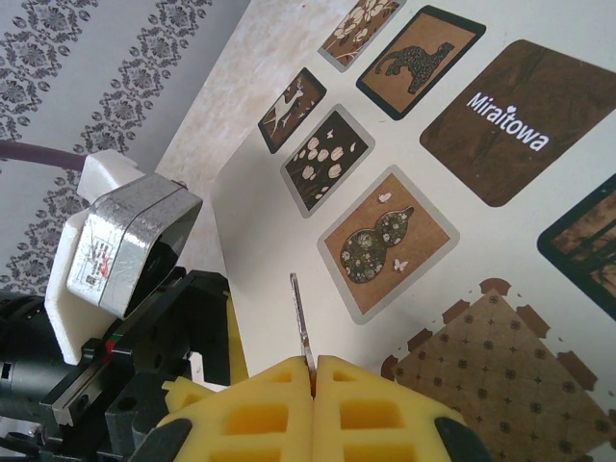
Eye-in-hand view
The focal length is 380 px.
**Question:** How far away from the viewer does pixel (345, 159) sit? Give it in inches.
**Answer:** Approximately 6in.

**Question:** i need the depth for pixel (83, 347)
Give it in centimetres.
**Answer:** Its depth is about 15cm.

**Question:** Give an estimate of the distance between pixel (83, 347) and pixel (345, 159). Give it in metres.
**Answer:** Looks like 0.13m.

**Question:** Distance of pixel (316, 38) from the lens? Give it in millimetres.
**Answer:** Around 388mm.

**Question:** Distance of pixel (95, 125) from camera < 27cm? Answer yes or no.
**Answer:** no

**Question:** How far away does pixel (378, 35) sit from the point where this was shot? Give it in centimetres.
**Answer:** Somewhere near 16cm.

